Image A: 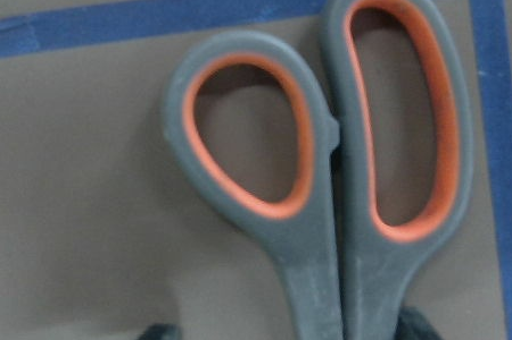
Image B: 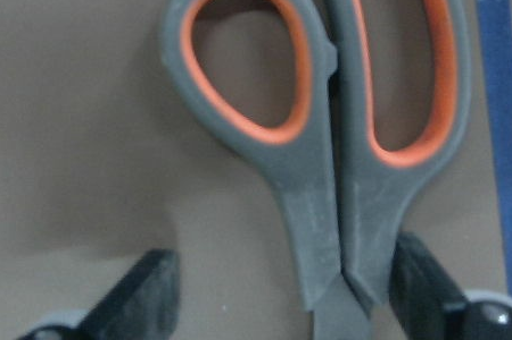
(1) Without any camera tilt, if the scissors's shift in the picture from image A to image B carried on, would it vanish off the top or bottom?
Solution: top
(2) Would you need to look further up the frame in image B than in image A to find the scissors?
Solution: yes
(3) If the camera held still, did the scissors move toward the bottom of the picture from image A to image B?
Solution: no
